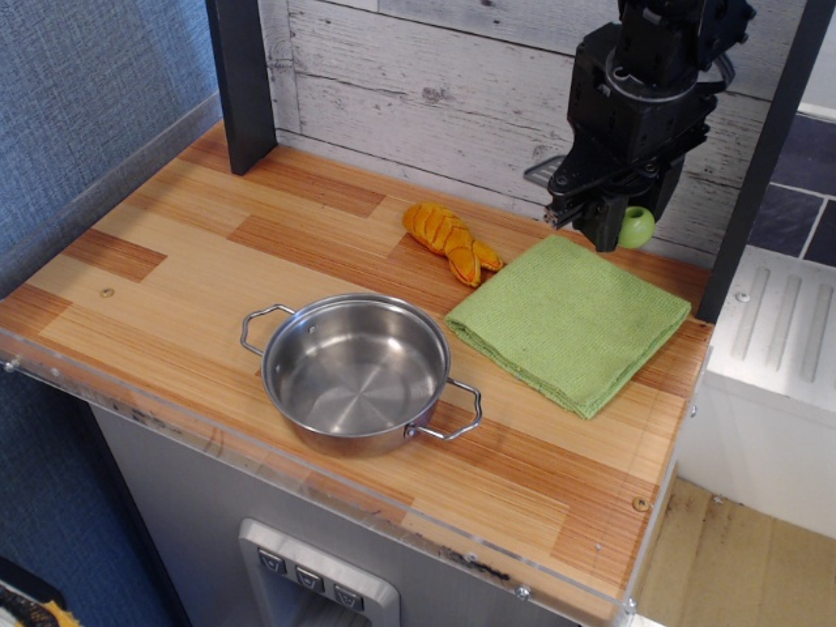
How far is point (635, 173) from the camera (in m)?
0.40
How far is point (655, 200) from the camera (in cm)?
42.3
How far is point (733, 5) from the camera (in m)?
0.31
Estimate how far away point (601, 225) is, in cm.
40.1
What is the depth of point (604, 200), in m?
0.39
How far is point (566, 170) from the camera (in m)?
0.38
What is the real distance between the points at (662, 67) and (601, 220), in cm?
8.8
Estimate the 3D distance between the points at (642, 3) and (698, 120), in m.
0.09
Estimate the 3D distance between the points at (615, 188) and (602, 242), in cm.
3.4
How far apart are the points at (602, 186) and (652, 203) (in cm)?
5.1
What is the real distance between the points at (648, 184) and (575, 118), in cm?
5.9
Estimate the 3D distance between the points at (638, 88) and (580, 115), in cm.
5.0
